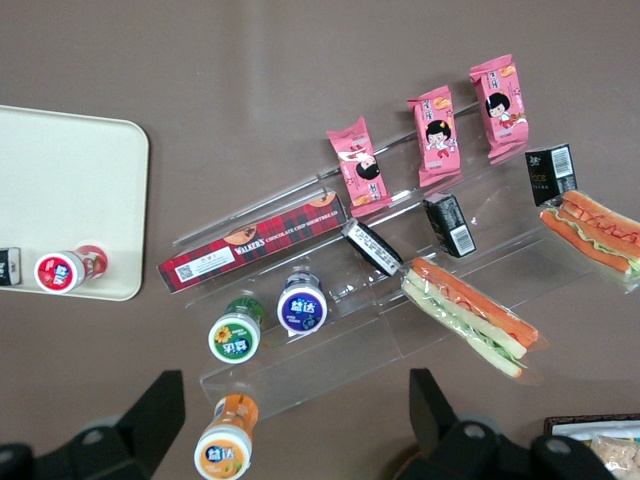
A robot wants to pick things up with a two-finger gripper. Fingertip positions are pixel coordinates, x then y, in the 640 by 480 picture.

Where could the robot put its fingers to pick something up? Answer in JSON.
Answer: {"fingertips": [[425, 232], [465, 213]]}

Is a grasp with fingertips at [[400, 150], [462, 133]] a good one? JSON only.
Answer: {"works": true}

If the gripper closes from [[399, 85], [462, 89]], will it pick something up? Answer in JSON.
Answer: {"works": false, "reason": "slips"}

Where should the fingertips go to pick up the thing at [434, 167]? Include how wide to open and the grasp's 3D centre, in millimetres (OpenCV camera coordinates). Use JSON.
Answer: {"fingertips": [[399, 141], [461, 134]], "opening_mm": 87, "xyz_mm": [147, -142, 531]}

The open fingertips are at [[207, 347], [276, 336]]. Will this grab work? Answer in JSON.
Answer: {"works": true}

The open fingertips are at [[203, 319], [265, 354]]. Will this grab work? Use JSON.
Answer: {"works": true}

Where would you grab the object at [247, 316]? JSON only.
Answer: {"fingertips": [[209, 317], [267, 344]]}

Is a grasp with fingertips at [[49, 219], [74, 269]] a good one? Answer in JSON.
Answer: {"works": false, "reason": "finger_hits_object"}

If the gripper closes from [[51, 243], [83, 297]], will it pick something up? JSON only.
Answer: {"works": true}

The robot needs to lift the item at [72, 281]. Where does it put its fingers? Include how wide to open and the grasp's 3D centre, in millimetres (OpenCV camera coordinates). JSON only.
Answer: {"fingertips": [[59, 243], [81, 293]], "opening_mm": 74, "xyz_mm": [-347, 39, 521]}

